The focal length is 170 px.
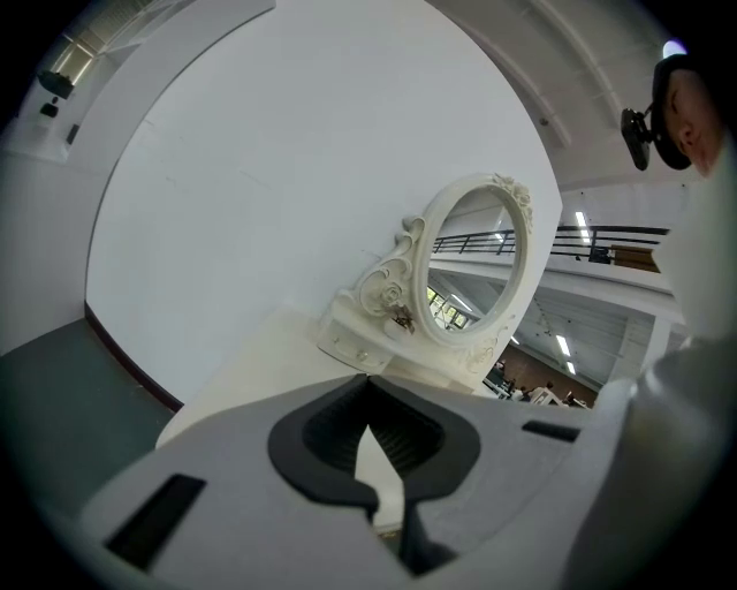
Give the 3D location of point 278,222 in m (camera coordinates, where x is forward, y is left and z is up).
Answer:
(0.428, 0.245, 0.189)

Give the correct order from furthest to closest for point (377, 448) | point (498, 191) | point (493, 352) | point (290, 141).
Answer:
point (493, 352), point (498, 191), point (290, 141), point (377, 448)

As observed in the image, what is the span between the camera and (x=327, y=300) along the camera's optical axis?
1.644 ft

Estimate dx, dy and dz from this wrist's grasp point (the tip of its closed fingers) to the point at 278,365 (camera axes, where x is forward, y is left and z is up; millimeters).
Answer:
(139, 152, -67)

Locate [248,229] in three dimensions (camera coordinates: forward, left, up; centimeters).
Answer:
(41.3, 33.2, 17.2)

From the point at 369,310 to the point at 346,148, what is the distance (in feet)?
1.588

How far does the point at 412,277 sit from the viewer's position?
1.611ft

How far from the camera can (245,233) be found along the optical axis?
413 millimetres

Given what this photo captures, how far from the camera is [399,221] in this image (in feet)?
1.639

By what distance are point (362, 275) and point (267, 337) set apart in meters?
0.301

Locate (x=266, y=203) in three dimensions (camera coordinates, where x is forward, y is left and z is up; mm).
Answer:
(410, 278, 244)

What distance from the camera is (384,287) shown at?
18.98 inches

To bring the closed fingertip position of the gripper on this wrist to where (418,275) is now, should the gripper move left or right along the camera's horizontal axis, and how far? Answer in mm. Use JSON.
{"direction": "right", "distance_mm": 141}

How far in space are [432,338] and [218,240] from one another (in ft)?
2.389

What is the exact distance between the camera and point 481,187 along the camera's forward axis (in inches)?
19.12

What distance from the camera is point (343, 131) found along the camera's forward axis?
0.406 m

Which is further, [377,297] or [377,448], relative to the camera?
[377,297]

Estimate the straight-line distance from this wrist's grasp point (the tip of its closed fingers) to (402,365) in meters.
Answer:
0.488

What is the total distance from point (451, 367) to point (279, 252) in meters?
0.713

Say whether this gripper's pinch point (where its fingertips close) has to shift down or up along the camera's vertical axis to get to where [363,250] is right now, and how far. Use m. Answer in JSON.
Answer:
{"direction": "up", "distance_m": 0.173}

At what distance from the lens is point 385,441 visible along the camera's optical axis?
0.088 metres

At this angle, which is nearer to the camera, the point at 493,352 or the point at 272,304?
the point at 272,304

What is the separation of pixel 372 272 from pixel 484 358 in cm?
61.8

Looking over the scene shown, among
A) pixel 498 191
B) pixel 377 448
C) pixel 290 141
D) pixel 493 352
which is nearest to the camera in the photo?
pixel 377 448

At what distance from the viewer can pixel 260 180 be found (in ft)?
1.286

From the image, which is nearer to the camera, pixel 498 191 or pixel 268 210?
pixel 268 210

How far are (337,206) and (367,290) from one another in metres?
0.252
